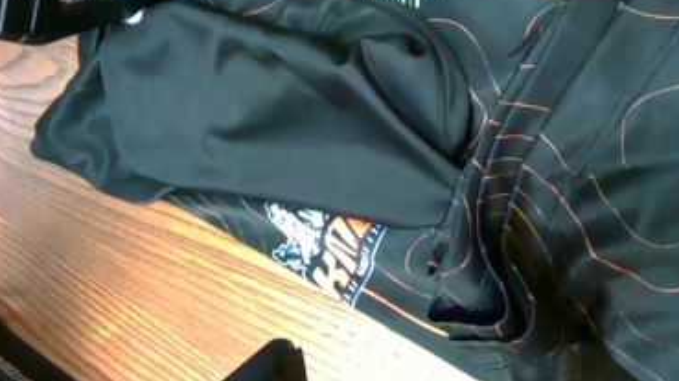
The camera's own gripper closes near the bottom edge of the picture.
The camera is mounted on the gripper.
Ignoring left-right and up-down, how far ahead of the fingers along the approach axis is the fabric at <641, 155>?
~11.8 cm
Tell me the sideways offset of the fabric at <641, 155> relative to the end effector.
Right by 7.3 cm
